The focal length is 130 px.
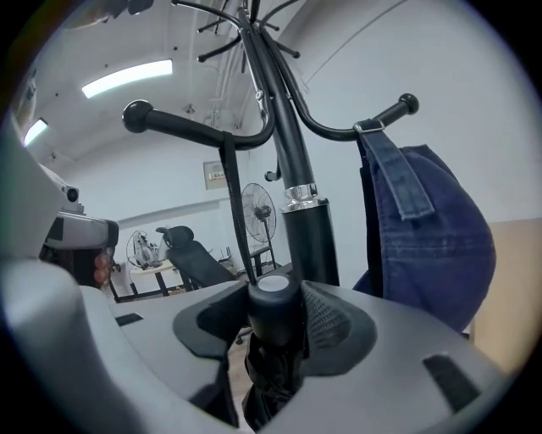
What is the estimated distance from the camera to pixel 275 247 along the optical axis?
2359mm

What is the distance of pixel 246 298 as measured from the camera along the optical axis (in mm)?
97

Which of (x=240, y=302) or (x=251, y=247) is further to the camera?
(x=251, y=247)

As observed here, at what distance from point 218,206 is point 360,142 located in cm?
256.3

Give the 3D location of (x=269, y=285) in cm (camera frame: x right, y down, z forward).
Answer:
(-0.3, 5.4, 10.1)

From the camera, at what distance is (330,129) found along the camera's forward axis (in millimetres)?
106

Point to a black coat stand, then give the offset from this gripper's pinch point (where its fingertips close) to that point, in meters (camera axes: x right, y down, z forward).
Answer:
(291,169), offset (0.025, -0.105, 0.017)

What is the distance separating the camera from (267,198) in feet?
6.96

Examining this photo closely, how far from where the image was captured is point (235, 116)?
228.3 cm

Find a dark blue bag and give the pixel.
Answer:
(423, 229)

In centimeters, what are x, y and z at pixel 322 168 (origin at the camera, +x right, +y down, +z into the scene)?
(44.6, -48.6, 109.1)

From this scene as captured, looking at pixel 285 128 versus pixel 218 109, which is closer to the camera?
pixel 285 128

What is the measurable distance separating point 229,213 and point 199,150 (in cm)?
143.9

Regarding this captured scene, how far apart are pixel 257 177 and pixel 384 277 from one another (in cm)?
256.7

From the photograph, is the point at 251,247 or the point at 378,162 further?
the point at 251,247

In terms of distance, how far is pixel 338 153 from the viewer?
2.995ft

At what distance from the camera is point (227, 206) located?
2.42 m

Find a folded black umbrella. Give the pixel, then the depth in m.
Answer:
[273,340], 0.092 m

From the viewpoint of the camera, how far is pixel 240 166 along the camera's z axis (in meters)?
2.56

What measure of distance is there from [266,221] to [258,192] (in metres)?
0.55
